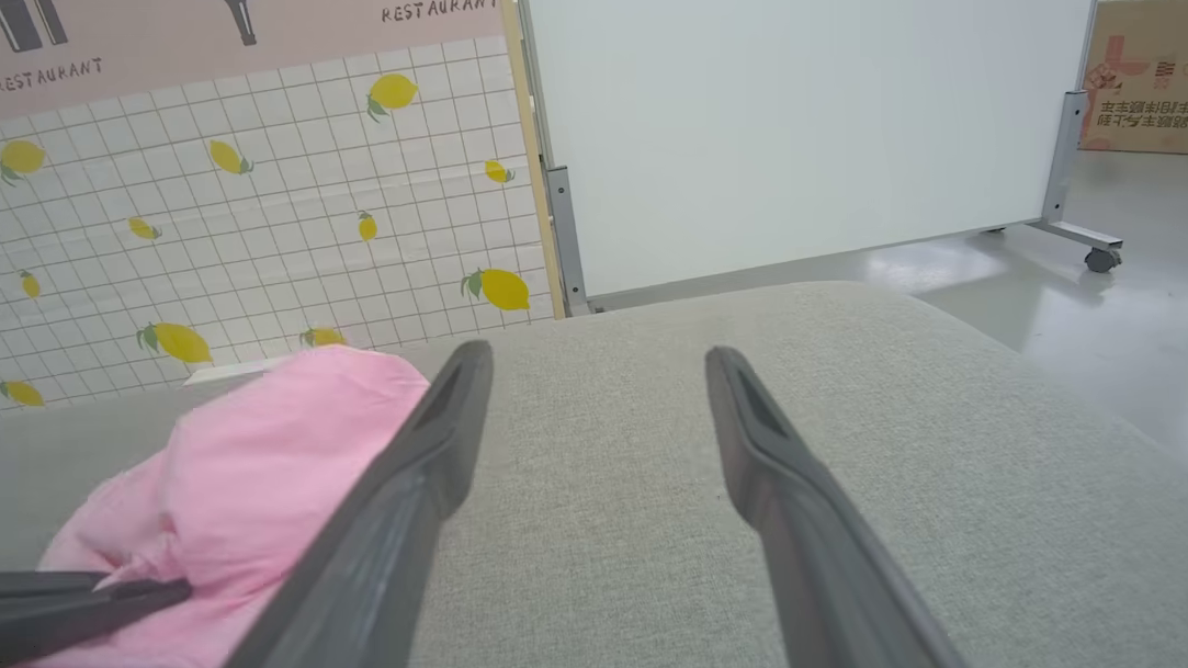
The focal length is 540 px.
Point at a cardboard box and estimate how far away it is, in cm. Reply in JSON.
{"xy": [1177, 71], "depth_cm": 159.2}
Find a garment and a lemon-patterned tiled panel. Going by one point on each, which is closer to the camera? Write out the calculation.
Garment: pixel (261, 454), depth ~ 24.9 cm
Lemon-patterned tiled panel: pixel (207, 203), depth ~ 85.8 cm
Depths: 24.9 < 85.8
Closer: garment
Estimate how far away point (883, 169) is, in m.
1.126
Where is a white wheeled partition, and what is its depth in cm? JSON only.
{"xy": [799, 81], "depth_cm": 103.2}
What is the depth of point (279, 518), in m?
0.235
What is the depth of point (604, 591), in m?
0.229
